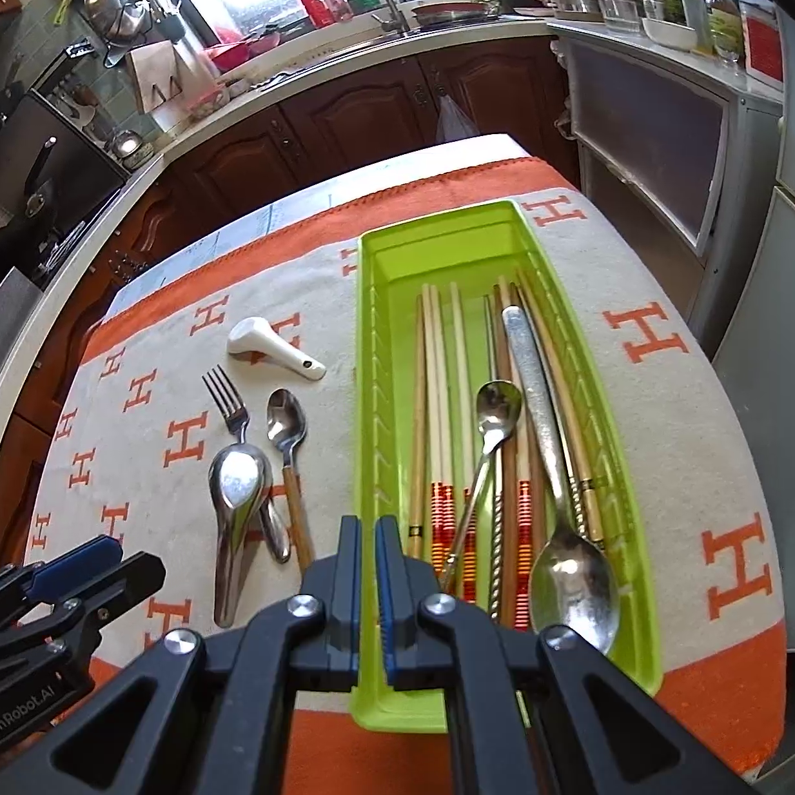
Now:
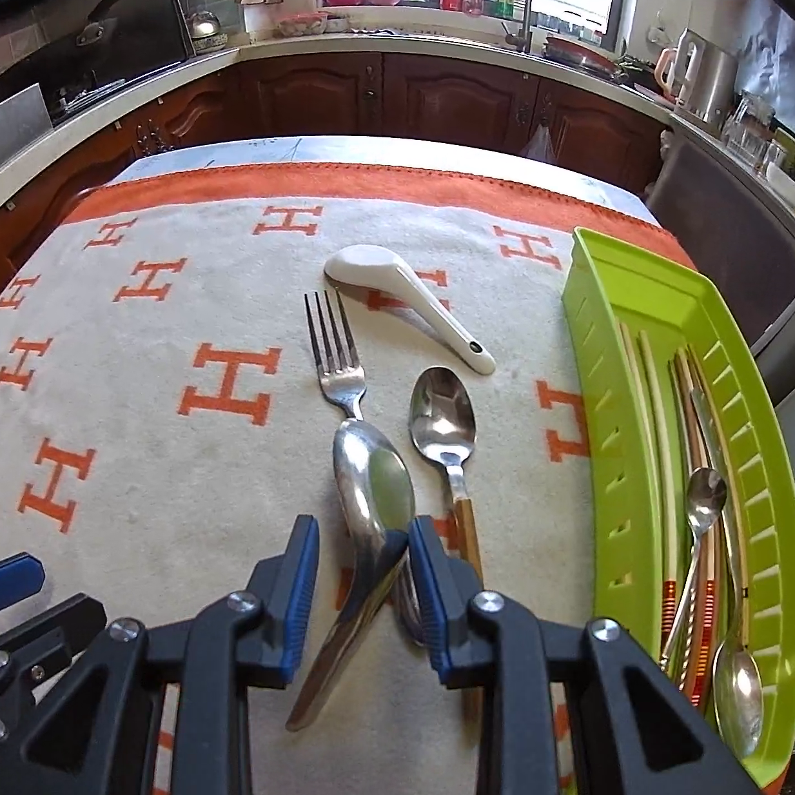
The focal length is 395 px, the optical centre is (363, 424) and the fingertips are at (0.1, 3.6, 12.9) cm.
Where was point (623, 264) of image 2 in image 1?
[412, 239]
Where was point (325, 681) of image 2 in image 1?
[225, 590]
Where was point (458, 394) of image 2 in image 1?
[286, 402]
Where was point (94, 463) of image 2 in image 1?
[129, 509]
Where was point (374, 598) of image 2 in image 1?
[234, 538]
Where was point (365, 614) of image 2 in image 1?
[232, 546]
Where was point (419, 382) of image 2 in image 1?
[268, 403]
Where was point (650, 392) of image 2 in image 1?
[453, 334]
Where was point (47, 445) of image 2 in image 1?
[105, 509]
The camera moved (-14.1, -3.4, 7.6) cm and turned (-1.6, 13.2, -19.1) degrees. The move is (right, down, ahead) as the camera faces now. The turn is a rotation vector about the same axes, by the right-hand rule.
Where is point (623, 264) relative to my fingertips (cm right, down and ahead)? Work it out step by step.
Match in image 1: (412, 239)
Lens distortion: too large to triangulate
Depth: about 19.5 cm
Right of the camera: about 16.5 cm
Down from the camera: about -10.1 cm
Offset = (right, down, depth) - fingertips = (16.5, -10.1, 19.5) - (0.1, 3.6, 12.9) = (16.4, -13.7, 6.6) cm
Between the fingers? no
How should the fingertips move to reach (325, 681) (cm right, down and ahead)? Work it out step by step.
Match in image 1: (225, 590)
Lens distortion: too large to triangulate
Depth: about 11.3 cm
Right of the camera: about -1.3 cm
Down from the camera: about 8.7 cm
Offset = (right, down, depth) - fingertips = (-1.3, 8.7, 11.3) - (0.1, 3.6, 12.9) = (-1.4, 5.1, -1.6) cm
Between the fingers? no
